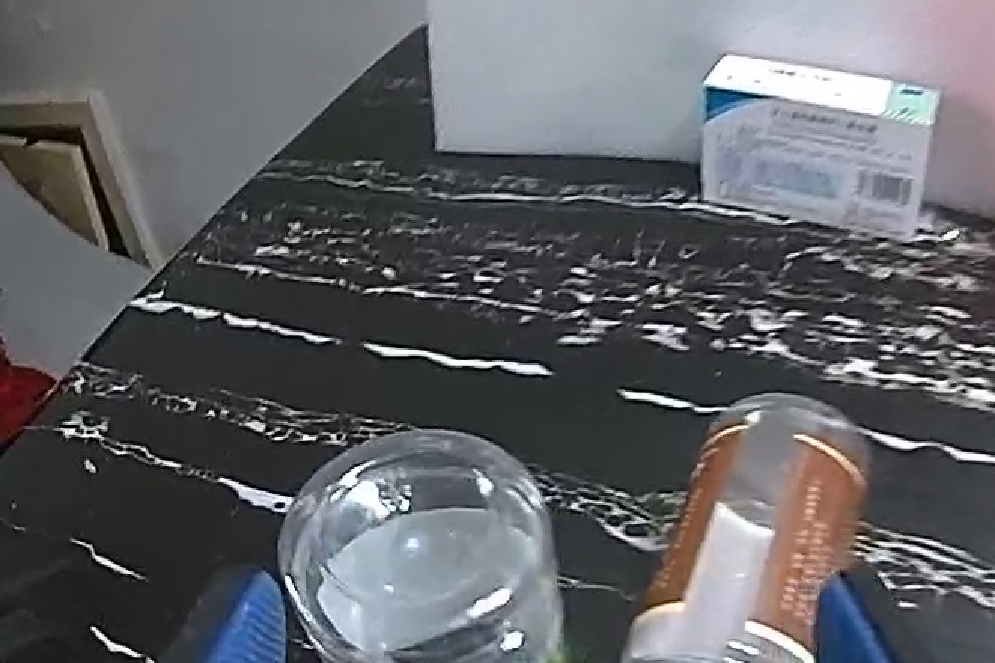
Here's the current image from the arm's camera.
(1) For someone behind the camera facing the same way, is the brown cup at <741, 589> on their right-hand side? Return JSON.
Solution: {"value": "yes"}
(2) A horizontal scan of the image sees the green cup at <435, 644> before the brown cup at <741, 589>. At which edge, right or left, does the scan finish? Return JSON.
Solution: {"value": "right"}
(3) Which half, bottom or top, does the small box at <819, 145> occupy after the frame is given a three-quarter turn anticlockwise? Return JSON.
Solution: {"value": "bottom"}
